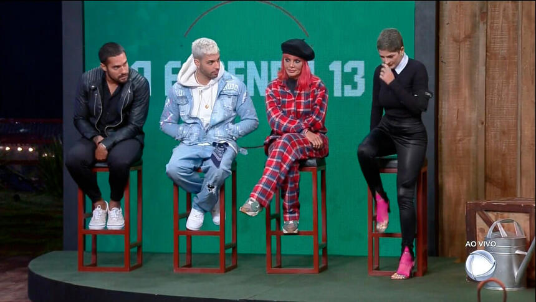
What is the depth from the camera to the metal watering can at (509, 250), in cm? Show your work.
Opposite edges: (509, 218), (509, 290)
Real span parallel to the image plane ≈ 38.5 cm
Span in the image = 290 - 218 = 72 px
Focal length ≈ 1700 px
Depth = focal length × real span / span in the image = 1700 × 38.5 / 72 = 909.0 cm
